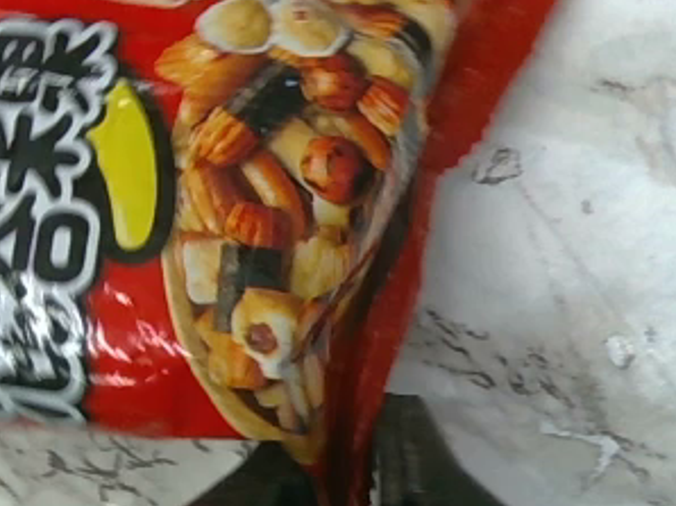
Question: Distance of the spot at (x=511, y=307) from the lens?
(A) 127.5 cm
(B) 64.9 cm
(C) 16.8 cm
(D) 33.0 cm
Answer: C

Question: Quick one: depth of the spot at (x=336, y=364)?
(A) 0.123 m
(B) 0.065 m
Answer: A

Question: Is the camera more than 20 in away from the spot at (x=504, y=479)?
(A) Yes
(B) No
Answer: B

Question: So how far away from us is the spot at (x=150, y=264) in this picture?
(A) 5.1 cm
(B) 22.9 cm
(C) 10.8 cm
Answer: C

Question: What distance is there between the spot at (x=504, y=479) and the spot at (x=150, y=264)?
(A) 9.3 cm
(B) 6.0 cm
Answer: A

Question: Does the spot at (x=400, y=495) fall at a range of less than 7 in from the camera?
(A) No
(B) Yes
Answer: B

